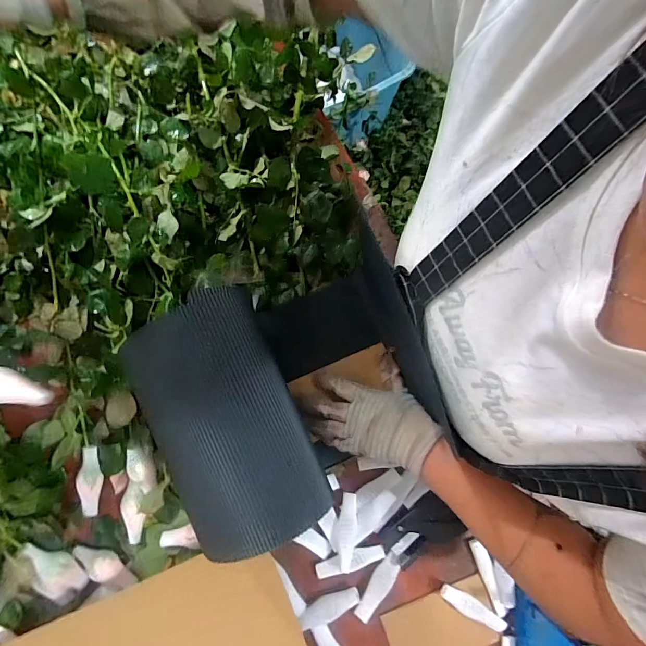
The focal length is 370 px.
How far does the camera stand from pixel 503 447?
27.5cm

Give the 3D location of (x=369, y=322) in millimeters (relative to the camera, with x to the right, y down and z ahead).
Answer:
(61, 0, 491)

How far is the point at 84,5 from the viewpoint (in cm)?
25.8

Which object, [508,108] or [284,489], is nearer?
[508,108]

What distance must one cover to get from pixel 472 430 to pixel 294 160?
41.9 cm

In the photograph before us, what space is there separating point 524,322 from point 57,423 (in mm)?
551

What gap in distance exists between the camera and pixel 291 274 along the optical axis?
50.5 centimetres

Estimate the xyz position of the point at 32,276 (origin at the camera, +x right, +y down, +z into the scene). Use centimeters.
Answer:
(-38.2, -6.1, 49.1)

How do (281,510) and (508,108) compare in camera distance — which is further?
(281,510)

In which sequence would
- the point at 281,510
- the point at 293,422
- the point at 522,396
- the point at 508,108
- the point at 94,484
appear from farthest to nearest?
1. the point at 94,484
2. the point at 293,422
3. the point at 281,510
4. the point at 522,396
5. the point at 508,108

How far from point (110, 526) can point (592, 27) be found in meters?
0.64

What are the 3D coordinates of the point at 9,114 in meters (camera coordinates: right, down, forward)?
(-0.464, -0.309, 0.553)

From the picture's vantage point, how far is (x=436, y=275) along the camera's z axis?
0.28 meters

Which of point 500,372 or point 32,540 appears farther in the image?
point 32,540

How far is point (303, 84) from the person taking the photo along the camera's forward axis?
0.56 meters

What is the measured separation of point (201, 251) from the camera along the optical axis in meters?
0.50

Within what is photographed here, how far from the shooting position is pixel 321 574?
1.555 ft

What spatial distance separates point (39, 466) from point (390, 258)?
1.801 ft

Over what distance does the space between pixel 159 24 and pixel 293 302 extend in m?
0.30

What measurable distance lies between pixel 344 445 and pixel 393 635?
277mm

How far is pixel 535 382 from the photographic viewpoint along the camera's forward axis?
0.24 metres

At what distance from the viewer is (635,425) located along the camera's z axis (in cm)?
20.0

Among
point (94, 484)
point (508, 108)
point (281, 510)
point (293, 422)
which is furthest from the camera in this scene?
point (94, 484)
